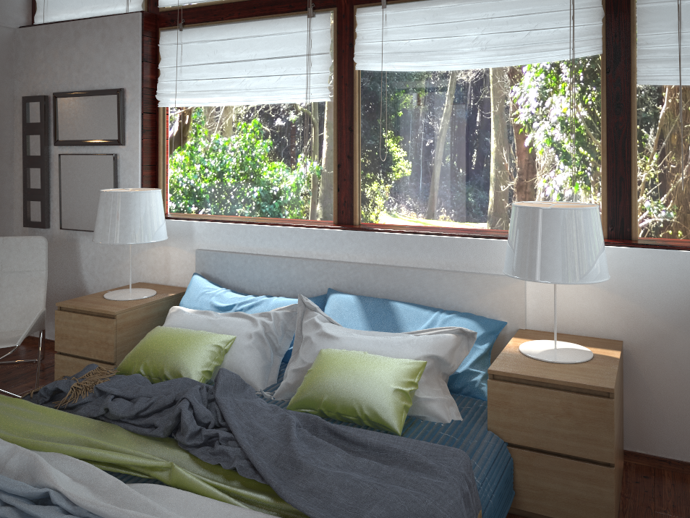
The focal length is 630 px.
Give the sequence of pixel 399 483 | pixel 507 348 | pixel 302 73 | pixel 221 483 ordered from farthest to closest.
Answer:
pixel 302 73 > pixel 507 348 > pixel 221 483 > pixel 399 483

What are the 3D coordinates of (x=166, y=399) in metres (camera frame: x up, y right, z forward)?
(-0.48, -0.62, 2.31)

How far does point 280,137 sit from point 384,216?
77cm

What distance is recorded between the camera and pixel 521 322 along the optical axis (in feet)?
9.65

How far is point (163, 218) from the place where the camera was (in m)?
3.55

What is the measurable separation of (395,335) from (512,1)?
165 cm

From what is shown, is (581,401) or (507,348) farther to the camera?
(507,348)

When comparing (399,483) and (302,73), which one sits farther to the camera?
(302,73)

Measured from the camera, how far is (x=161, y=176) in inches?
157

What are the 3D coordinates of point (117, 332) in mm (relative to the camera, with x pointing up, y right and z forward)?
(-359, -1140, 3273)

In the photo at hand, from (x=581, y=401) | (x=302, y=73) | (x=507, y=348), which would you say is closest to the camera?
(x=581, y=401)

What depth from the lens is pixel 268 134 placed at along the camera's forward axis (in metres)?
3.59

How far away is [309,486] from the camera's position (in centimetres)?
180

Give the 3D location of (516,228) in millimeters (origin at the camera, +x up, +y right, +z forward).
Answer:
(118, 671, 2486)

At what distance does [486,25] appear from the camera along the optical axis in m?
2.93

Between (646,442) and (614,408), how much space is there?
28.2 inches

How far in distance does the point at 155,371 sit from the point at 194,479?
0.97m

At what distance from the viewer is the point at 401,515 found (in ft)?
5.55

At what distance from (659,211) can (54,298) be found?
372cm

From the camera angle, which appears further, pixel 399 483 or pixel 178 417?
pixel 178 417

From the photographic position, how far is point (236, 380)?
2.36 meters

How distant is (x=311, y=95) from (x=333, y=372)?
1583mm

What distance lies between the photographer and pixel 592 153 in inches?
112
